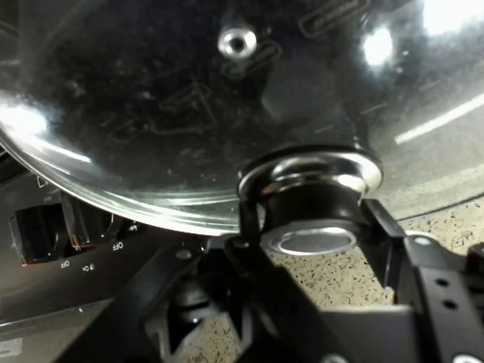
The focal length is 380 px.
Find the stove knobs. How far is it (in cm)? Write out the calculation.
Location: (38, 235)
Opposite edges: (34, 206), (46, 262)
Size in the image = sqrt((46 - 34)^2 + (262 - 206)^2) = 57 px
Real size ≈ 5.1 cm
Depth = focal length * real size / size in the image = 380 * 5.1 / 57 = 34.0 cm
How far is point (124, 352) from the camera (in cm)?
8.1
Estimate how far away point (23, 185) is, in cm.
38.4
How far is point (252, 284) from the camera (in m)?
0.097
